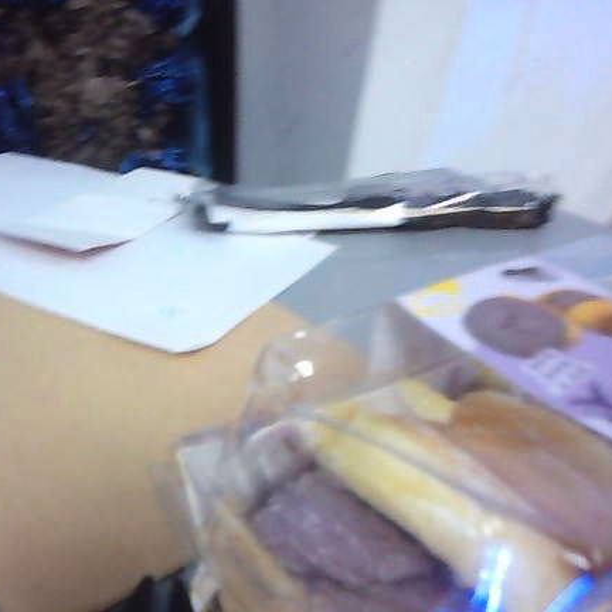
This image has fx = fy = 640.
To push the silvery packet near (383, 201) away from the brown envelope near (2, 415), should I put my hand on the left or right side of the silvery packet near (383, 201), as seen from the camera?
A: right
B: left
B
After a quarter turn clockwise of the image, which of the silvery packet near (383, 201) or the brown envelope near (2, 415) lies closer to the right edge?
A: the silvery packet
B: the brown envelope
A
Would pulling the silvery packet near (383, 201) toward the brown envelope near (2, 415) mean dragging it to the right in the image?
A: yes
B: no
B
If you rotated this photo by 180 degrees, would the silvery packet near (383, 201) be the lower of the two, compared with the brown envelope near (2, 415)?
A: no
B: yes
B
